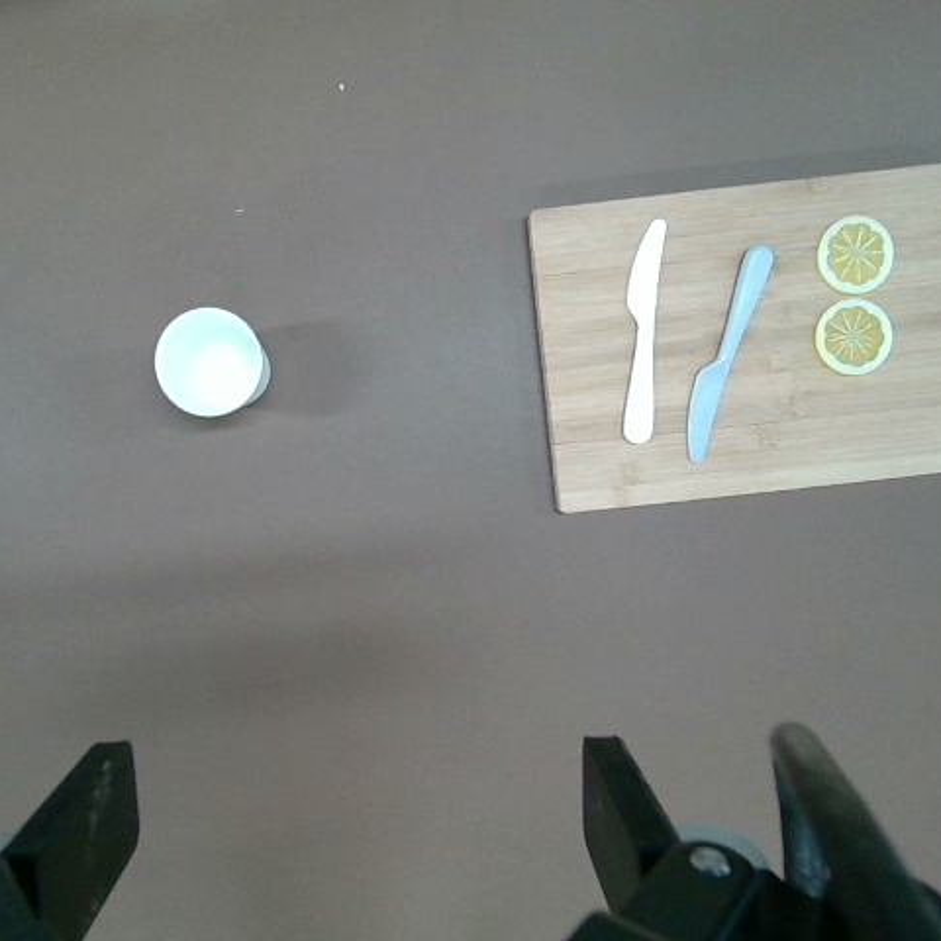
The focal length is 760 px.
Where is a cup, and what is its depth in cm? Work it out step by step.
Pixel: (214, 371)
Endpoints: (184, 313), (233, 411)
Size in the image = √((233 - 184)² + (411 - 313)²) = 110 px
Physical size ≈ 7.9 cm
Distance = focal length · physical size / size in the image = 760 · 7.9 / 110 = 54.6 cm
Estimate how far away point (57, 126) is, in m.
0.61
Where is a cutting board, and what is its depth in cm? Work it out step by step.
Pixel: (798, 422)
Endpoints: (740, 187), (772, 489)
Size in the image = √((772 - 740)² + (489 - 187)²) = 304 px
Physical size ≈ 23.7 cm
Distance = focal length · physical size / size in the image = 760 · 23.7 / 304 = 59.2 cm
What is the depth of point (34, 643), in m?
0.63
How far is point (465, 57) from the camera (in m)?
0.60
